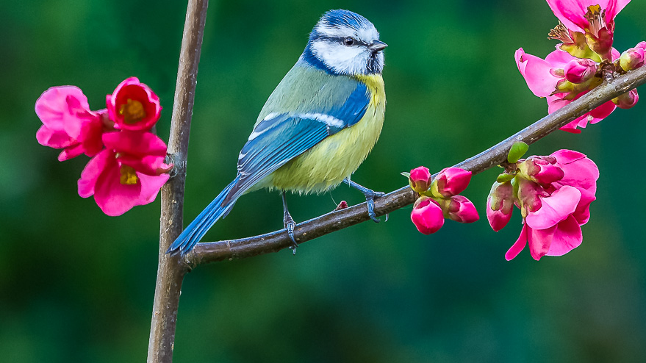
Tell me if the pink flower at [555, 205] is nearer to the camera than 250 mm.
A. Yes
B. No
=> B
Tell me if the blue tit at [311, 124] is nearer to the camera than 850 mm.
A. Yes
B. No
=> A
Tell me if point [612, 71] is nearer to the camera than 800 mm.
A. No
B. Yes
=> B
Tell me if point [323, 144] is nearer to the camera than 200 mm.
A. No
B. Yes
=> A
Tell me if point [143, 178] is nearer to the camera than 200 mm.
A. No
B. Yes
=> A
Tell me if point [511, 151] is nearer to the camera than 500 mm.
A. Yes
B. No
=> A
